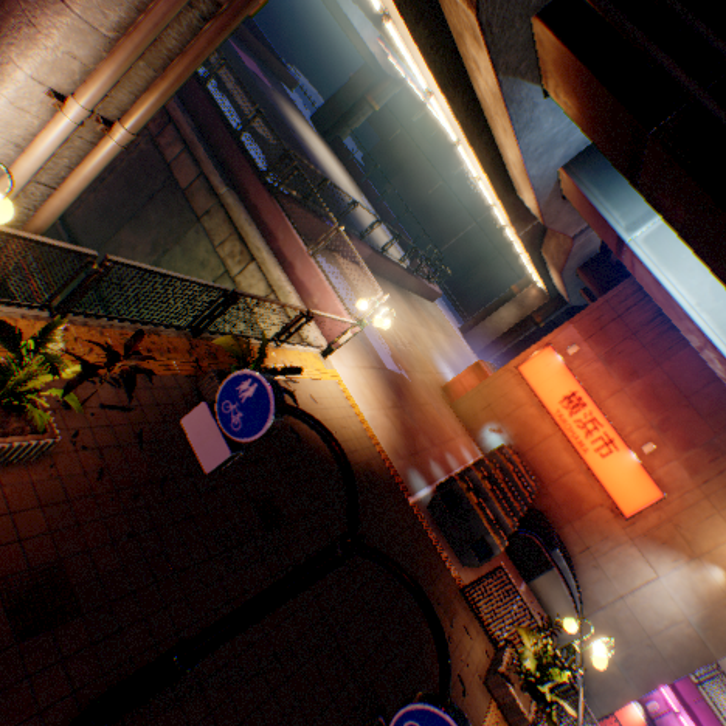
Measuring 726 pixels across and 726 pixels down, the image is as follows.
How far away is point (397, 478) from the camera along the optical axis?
12.3 meters

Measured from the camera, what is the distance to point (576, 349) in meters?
18.0

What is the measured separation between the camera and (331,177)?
103ft

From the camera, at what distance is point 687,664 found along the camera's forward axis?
16454 millimetres

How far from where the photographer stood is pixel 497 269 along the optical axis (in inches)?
1757

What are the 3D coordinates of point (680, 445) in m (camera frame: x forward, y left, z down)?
(16.74, -11.33, 2.93)

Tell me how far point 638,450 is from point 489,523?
8673 mm

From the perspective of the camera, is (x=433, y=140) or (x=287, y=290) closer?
(x=287, y=290)

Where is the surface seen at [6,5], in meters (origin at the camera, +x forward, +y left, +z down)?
(5.11, 3.47, -3.54)

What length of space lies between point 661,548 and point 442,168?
39492 millimetres

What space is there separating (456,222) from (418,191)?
5.31 metres

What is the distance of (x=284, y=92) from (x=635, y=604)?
39.8 meters

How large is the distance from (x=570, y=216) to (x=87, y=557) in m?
15.1

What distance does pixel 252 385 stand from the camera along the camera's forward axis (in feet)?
13.0

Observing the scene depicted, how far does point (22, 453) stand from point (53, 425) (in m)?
0.36

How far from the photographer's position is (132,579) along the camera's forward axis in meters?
5.79

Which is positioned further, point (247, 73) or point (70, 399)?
point (247, 73)

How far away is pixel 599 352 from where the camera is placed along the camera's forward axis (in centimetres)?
1802

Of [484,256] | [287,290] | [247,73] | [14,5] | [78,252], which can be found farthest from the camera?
[484,256]

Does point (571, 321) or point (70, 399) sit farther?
point (571, 321)

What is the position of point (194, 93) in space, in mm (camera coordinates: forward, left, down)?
(16655, 5467, -8939)

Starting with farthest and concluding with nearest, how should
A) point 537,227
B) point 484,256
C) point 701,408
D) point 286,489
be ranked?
1. point 484,256
2. point 537,227
3. point 701,408
4. point 286,489

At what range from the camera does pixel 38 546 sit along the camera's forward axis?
5.28 m
